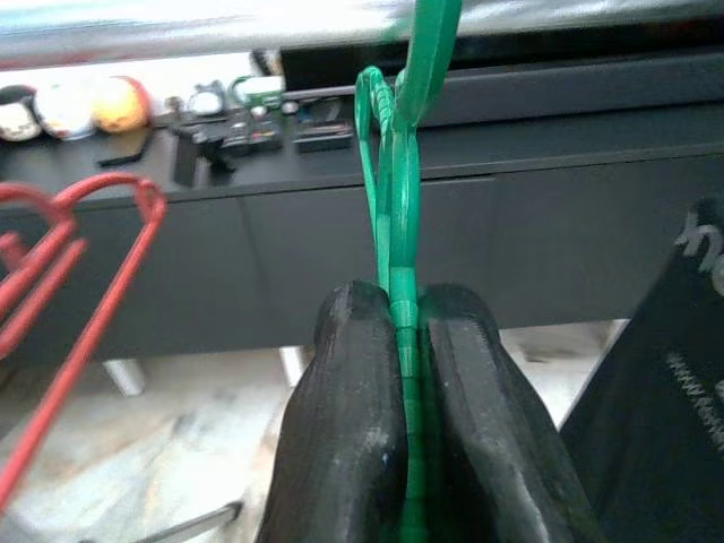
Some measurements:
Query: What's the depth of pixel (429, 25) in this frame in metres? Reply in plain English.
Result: Its depth is about 0.068 m.
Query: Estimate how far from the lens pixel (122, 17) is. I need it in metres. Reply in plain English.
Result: Close to 0.120 m.
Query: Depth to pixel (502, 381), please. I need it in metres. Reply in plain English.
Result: I'd say 0.064 m.
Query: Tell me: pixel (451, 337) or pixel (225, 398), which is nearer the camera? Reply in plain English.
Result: Pixel (451, 337) is closer.
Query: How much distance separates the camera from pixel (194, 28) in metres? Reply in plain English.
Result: 0.117 m from the camera.
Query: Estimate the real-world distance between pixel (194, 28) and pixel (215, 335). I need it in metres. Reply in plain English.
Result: approx 0.773 m
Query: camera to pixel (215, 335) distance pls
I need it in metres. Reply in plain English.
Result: Somewhere near 0.833 m.
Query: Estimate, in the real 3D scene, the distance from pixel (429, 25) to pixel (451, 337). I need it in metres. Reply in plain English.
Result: Roughly 0.048 m.
